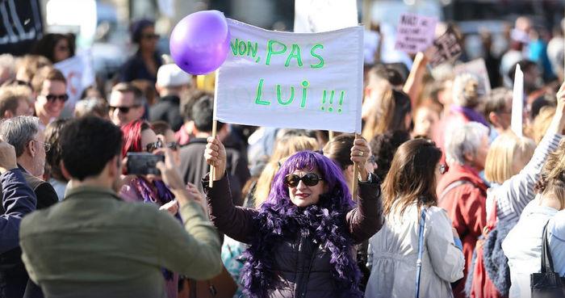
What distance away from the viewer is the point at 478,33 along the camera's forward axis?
57969 millimetres

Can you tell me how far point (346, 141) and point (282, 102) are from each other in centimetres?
214

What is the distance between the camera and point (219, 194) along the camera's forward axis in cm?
1070

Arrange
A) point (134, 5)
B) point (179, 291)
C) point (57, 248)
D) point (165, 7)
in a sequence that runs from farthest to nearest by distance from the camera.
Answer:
point (134, 5)
point (165, 7)
point (179, 291)
point (57, 248)

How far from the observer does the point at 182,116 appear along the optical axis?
66.8 feet

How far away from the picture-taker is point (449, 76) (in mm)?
23312

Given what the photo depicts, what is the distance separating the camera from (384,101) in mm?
17391

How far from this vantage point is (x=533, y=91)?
26.8m

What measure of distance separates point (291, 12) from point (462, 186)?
177 feet

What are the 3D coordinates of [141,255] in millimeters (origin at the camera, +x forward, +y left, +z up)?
(7816, 531, -402)

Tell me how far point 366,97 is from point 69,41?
16.3ft

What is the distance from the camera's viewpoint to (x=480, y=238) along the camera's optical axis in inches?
544

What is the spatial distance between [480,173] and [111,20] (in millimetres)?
44796

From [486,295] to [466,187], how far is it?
1.03 metres

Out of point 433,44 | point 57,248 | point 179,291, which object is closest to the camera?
point 57,248

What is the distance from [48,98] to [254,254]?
22.7ft

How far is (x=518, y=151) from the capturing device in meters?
14.2

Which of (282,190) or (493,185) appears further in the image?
(493,185)

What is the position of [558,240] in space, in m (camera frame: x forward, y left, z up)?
(10.73, -1.43, -0.47)

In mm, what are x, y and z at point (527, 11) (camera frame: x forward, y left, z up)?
(67375, -7960, 4459)

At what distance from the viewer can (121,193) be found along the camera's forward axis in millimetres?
11953

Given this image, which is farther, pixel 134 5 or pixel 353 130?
pixel 134 5
